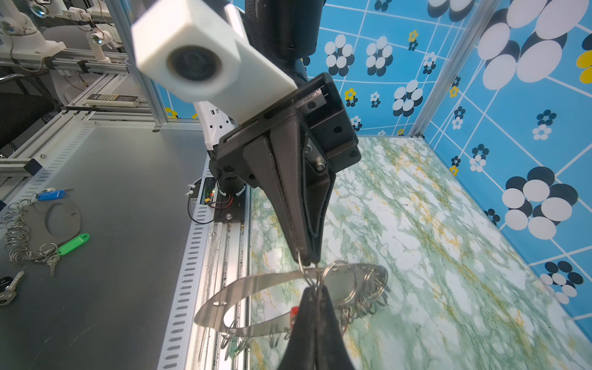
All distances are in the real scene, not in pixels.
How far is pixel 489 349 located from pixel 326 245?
36.1 cm

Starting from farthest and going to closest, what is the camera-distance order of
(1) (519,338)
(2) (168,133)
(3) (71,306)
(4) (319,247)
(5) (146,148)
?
(2) (168,133) > (5) (146,148) > (1) (519,338) > (3) (71,306) > (4) (319,247)

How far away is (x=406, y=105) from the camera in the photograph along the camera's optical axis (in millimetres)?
864

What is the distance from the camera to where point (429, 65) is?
29.97 inches

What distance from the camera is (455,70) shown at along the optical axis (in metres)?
0.763

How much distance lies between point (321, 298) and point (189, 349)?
395mm

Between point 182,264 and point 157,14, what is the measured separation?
457mm

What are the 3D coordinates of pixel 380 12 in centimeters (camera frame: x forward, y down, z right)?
(62.1, -46.7, 20.1)

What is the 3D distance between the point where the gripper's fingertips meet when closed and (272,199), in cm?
5.7

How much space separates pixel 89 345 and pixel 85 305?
0.064 metres

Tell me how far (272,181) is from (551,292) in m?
0.765

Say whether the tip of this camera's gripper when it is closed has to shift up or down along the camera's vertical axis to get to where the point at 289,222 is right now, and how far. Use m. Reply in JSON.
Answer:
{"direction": "up", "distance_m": 0.027}

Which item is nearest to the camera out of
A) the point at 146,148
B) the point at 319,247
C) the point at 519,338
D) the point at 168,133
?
the point at 319,247

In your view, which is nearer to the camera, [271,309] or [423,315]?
[271,309]

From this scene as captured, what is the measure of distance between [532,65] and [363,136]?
1.622 feet

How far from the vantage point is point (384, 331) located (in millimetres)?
399

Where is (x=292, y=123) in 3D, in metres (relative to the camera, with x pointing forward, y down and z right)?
(0.137, -0.035, -0.013)

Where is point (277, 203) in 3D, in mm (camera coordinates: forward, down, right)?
(127, 14, -22)

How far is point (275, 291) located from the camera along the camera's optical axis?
41.6 cm

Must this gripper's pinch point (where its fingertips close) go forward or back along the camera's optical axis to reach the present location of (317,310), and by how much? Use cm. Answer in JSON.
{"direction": "back", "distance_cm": 1.8}

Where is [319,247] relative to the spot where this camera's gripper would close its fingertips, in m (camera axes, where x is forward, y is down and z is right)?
(0.029, -0.013, 0.005)

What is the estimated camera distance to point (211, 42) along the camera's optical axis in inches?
3.30

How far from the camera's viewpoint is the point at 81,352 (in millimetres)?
319

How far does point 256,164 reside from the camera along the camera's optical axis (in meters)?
0.142

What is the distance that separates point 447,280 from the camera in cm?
48.6

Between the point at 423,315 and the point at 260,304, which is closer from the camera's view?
the point at 260,304

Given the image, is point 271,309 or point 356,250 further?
point 356,250
